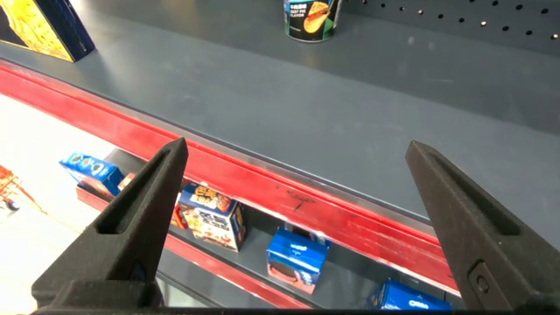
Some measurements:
true width of the dark blue cracker box at 98,174: 64 mm
the dark blue cracker box at 98,174 longest dimension: 134 mm
